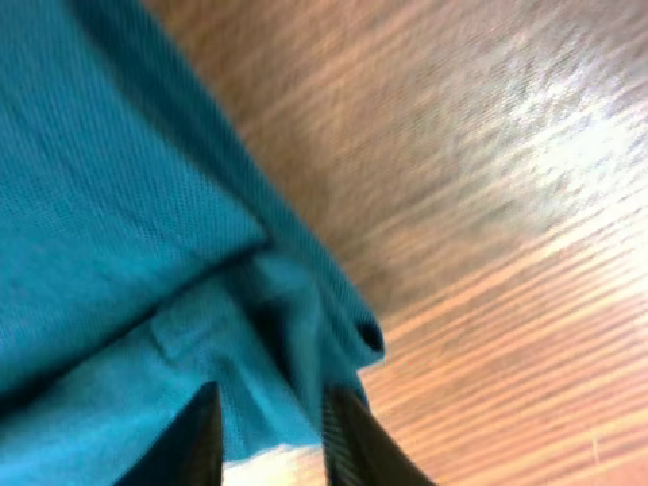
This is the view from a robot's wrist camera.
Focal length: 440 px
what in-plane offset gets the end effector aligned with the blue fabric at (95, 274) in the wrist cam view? Go 2.0 in to the left and 0.5 in up.
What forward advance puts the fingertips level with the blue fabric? 1.3 in along the approach axis.
